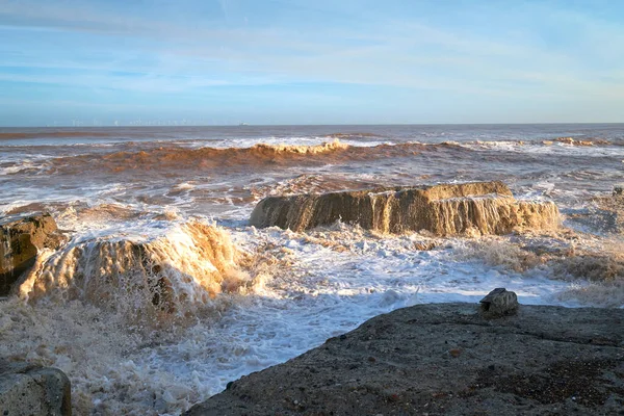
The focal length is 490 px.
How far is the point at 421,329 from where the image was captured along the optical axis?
4.02 m

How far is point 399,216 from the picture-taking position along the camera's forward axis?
903cm

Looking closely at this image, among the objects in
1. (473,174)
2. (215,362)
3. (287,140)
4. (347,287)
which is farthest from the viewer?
(287,140)

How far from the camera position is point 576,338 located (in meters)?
3.67

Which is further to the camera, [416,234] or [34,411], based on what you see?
[416,234]

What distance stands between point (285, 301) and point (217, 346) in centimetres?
135

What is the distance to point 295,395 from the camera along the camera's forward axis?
293cm

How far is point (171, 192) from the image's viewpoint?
1384 cm

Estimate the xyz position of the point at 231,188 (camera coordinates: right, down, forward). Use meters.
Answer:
(-2.46, -0.59, 14.80)

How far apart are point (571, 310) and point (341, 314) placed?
7.34 feet

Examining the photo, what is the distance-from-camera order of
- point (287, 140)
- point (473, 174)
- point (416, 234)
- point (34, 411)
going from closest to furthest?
1. point (34, 411)
2. point (416, 234)
3. point (473, 174)
4. point (287, 140)

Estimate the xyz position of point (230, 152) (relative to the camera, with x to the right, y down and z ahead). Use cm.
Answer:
(-421, -287, 2506)

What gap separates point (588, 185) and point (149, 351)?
15.1 metres

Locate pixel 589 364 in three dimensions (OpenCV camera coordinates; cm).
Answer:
(181, 102, 317)

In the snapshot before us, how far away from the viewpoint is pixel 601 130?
69812 millimetres

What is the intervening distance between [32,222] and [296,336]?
3.40 m

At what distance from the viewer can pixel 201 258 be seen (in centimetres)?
612

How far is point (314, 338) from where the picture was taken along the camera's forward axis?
15.3 feet

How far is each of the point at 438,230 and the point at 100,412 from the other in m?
6.72

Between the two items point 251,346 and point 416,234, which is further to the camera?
point 416,234

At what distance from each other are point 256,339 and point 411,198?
529 centimetres

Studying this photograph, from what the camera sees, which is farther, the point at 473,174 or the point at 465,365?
the point at 473,174

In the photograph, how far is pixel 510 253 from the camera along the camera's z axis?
7.21m
